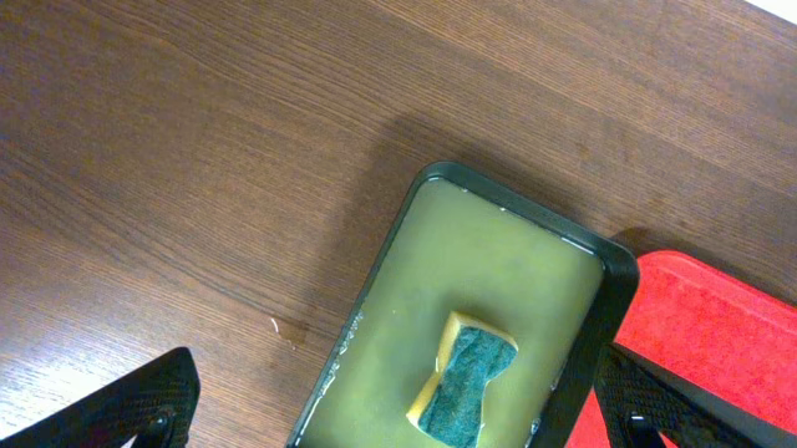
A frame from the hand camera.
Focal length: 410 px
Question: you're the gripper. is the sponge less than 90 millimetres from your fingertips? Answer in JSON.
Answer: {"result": false}

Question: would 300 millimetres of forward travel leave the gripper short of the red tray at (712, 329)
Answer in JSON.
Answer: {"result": false}

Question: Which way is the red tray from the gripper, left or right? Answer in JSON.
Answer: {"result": "right"}

